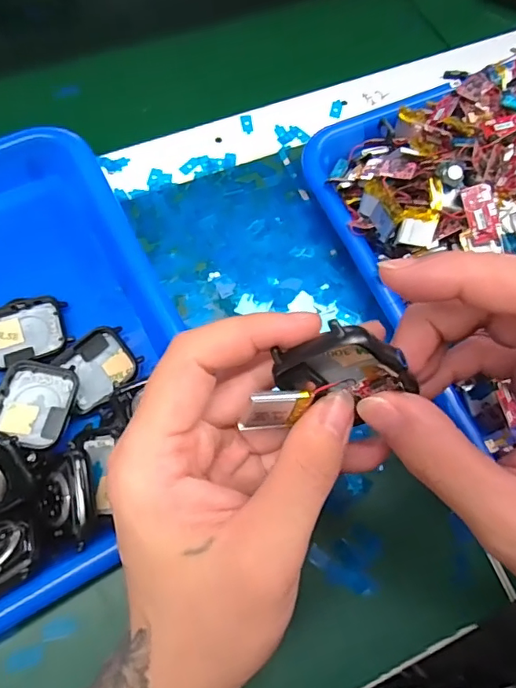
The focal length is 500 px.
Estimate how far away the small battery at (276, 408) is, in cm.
16.8
